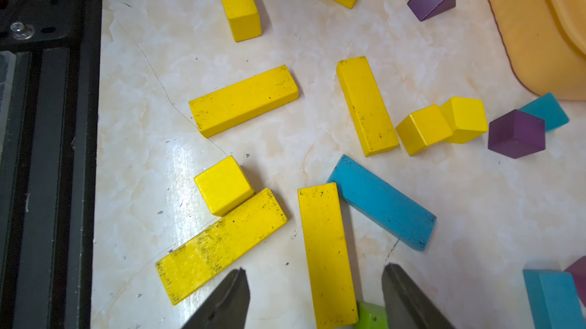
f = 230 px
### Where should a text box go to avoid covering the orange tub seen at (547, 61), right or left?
Left.

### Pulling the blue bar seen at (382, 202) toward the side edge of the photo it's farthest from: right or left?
Left.

